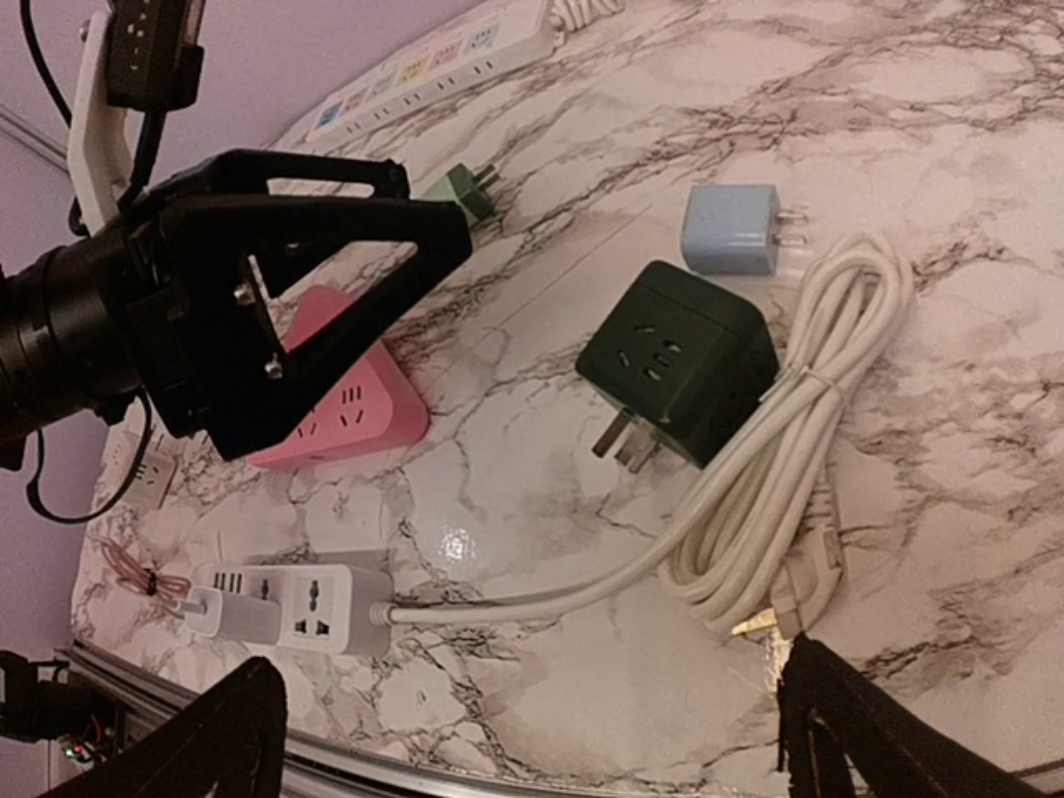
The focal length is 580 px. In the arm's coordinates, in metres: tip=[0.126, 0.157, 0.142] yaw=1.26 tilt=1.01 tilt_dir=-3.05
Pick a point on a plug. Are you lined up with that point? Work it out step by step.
Plug: pixel (733, 223)
Going straight down, the gripper lands at: (710, 656)
Offset right in the picture ≈ 0.042 m
Offset up in the picture ≈ 0.180 m
Picture right, in the arm's axes = (cos(yaw), sin(yaw)) = (cos(1.26), sin(1.26)) = (0.306, 0.952)
Picture up, in the arm's axes = (-sin(yaw), cos(yaw)) = (-0.952, 0.306)
Move = offset right * picture right + offset up * picture up = 0.042 * (0.306, 0.952) + 0.180 * (-0.952, 0.306) = (-0.159, 0.095) m
Goal = tip + move = (0.126, 0.157) + (-0.159, 0.095) = (-0.033, 0.252) m
Distance to move = sqrt((-0.159)^2 + 0.095^2) = 0.185 m
Lined up (within 0.02 m)? 0.185 >= 0.02, so no
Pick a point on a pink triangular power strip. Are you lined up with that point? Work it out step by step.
Pink triangular power strip: pixel (371, 411)
Going straight down, the gripper lands at: (710, 656)
Offset right in the picture ≈ -0.165 m
Offset up in the picture ≈ 0.134 m
Picture right, in the arm's axes = (cos(yaw), sin(yaw)) = (cos(1.26), sin(1.26)) = (0.306, 0.952)
Picture up, in the arm's axes = (-sin(yaw), cos(yaw)) = (-0.952, 0.306)
Move = offset right * picture right + offset up * picture up = -0.165 * (0.306, 0.952) + 0.134 * (-0.952, 0.306) = (-0.178, -0.116) m
Goal = tip + move = (0.126, 0.157) + (-0.178, -0.116) = (-0.052, 0.041) m
Distance to move = sqrt((-0.178)^2 + (-0.116)^2) = 0.212 m
Lined up (within 0.02 m)? 0.212 >= 0.02, so no
